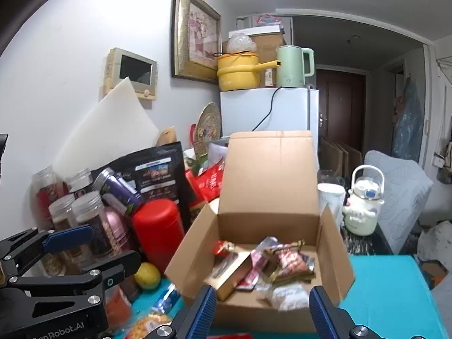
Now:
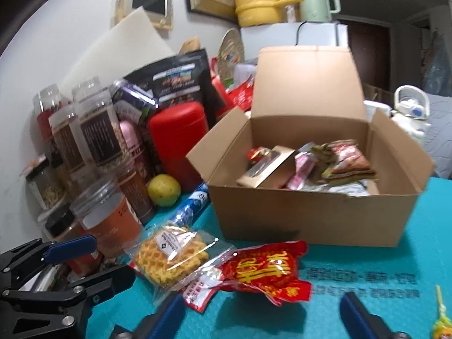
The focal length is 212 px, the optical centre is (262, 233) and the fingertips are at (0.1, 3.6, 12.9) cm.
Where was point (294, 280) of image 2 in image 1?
out of view
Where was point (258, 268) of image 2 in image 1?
out of view
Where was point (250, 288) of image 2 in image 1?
out of view
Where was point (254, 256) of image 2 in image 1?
out of view
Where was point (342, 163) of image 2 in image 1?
[285, 270]
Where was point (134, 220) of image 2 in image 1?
[126, 304]
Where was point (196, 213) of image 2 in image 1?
[173, 300]
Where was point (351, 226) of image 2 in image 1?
[287, 323]
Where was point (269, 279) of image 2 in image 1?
out of view
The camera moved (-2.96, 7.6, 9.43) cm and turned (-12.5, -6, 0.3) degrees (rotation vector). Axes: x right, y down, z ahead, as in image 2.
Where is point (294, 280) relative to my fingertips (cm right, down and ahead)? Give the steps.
Same point in image 1: out of view, so can't triangulate
Estimated depth: about 19.2 cm
Right of the camera = (x - centre x) * depth / focal length = (294 - 262) * 19.2 / 212 = 2.9 cm
Down from the camera = (y - centre y) * depth / focal length = (280 - 233) * 19.2 / 212 = 4.3 cm
From the fingertips = (right, down, depth) - fingertips = (2.9, 4.3, 19.2) - (0.1, 3.6, 12.9) = (2.8, 0.7, 6.3) cm
Would closing now pinch that exact spot? no
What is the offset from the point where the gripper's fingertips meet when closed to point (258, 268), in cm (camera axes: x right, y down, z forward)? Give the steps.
Same point in image 1: out of view, so can't triangulate
Estimated depth: about 20.0 cm
Right of the camera = (x - centre x) * depth / focal length = (258 - 262) * 20.0 / 212 = -0.4 cm
Down from the camera = (y - centre y) * depth / focal length = (268 - 233) * 20.0 / 212 = 3.3 cm
From the fingertips = (right, down, depth) - fingertips = (-0.4, 3.3, 20.0) - (0.1, 3.6, 12.9) = (-0.5, -0.3, 7.1) cm
Would closing now pinch that exact spot? no
